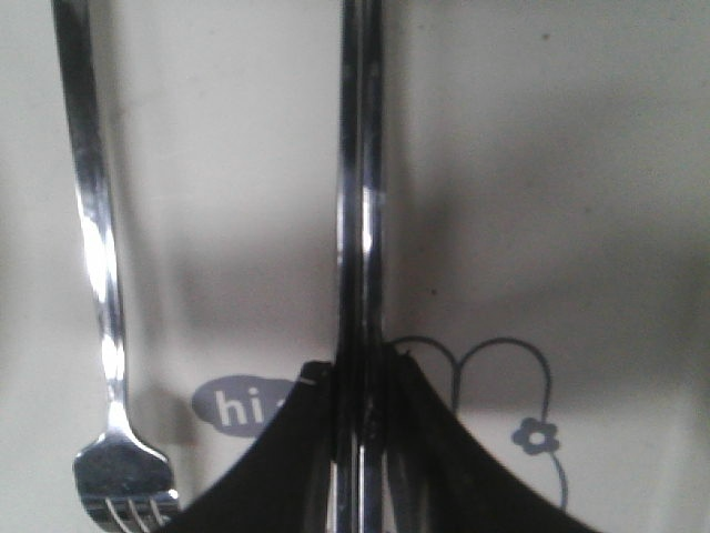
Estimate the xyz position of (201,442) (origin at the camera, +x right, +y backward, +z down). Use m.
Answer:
(-0.039, -0.144, 0.049)

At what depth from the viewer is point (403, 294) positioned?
0.130 m

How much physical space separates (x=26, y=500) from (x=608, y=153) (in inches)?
6.83

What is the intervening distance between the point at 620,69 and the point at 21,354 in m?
0.153

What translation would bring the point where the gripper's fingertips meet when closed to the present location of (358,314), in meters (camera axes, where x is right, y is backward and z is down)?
(-0.001, -0.006, -0.018)

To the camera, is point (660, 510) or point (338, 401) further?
point (660, 510)

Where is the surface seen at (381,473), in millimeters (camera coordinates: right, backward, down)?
(7, -125, 50)

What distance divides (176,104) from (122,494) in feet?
0.304

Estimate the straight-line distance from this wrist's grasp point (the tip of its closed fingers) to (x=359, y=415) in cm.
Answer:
0.6

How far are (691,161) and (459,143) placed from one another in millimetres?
50

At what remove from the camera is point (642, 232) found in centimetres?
12.4

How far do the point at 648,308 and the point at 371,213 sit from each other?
6.9cm

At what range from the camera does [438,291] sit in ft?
0.425

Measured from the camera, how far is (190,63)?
0.116 metres

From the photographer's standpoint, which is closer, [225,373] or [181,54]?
[181,54]

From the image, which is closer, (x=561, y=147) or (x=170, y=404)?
(x=561, y=147)

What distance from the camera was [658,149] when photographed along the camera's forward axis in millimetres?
119

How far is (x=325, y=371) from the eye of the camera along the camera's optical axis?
108 mm

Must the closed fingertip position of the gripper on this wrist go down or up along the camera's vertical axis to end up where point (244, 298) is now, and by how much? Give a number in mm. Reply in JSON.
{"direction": "up", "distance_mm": 21}

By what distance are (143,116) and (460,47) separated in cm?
6.9

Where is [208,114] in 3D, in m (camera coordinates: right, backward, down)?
(-0.031, -0.119, -0.030)

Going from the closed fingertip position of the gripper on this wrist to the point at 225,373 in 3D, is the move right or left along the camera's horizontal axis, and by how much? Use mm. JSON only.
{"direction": "left", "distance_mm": 35}

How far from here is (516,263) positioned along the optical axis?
0.127 meters

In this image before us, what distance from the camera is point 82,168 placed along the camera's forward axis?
121 mm

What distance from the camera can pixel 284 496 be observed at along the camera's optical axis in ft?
0.225
